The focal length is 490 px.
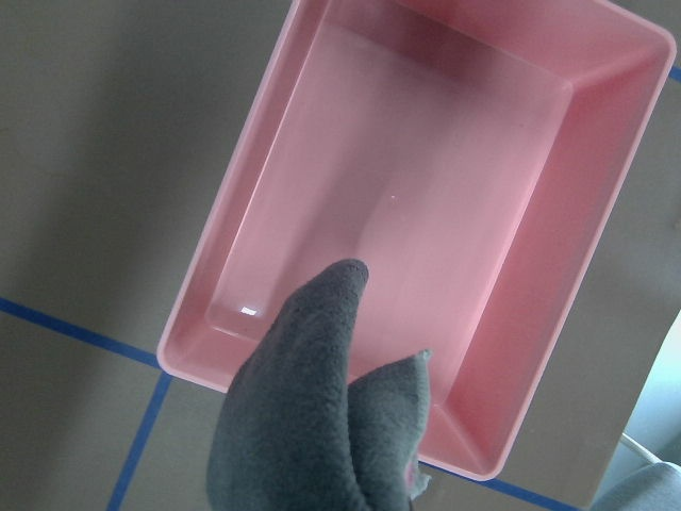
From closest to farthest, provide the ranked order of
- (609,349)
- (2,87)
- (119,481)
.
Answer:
(2,87) < (119,481) < (609,349)

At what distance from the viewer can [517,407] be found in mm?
342

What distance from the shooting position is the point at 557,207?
15.29 inches

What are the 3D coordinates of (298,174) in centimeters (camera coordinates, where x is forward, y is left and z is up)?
(40.8, 3.6, 6.6)

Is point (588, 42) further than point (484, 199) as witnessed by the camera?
No

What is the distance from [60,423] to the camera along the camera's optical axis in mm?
405

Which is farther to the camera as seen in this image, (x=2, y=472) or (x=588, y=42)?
(x=2, y=472)

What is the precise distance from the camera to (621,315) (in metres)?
0.45

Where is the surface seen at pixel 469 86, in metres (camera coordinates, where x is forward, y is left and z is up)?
(0.416, -0.108, 0.141)

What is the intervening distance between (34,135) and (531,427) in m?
0.49

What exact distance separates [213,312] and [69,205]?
14.2cm

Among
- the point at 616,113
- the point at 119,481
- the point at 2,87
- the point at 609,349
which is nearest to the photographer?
the point at 616,113

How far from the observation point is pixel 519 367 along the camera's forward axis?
35.6cm

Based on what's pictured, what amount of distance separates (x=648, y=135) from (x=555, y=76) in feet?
0.33

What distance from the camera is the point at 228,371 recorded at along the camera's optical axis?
0.34m

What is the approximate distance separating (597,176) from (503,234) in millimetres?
95

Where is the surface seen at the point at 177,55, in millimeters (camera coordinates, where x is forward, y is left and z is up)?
(393, 132, 158)

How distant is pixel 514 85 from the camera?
1.376ft

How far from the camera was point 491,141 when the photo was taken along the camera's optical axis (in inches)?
16.60

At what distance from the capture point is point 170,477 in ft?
1.37

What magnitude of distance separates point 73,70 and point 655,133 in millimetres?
494

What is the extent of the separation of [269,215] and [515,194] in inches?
8.37

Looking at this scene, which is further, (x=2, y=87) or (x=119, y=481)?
(x=119, y=481)
